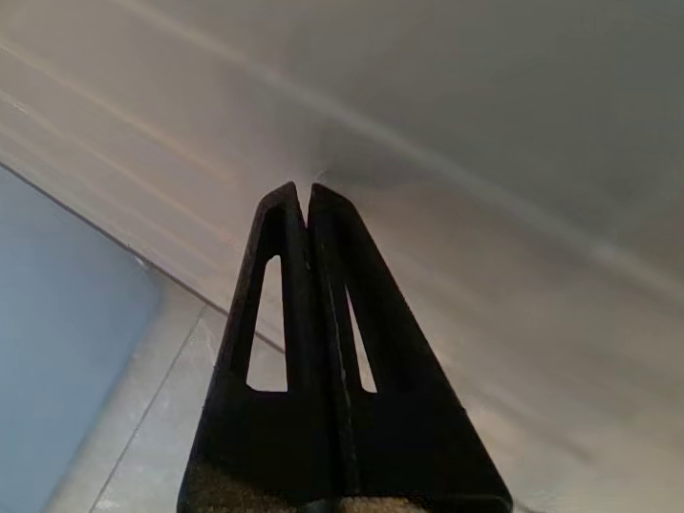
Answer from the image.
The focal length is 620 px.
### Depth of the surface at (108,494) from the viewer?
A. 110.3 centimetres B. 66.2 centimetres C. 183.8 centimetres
A

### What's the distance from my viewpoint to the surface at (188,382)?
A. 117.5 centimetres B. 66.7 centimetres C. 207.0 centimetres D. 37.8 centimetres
A

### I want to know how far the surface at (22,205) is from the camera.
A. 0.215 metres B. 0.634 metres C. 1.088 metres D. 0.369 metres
B

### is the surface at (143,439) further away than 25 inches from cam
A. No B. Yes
B

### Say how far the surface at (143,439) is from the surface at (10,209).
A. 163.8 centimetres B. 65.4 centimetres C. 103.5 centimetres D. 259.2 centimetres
B

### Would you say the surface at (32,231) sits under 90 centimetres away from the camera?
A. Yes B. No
A

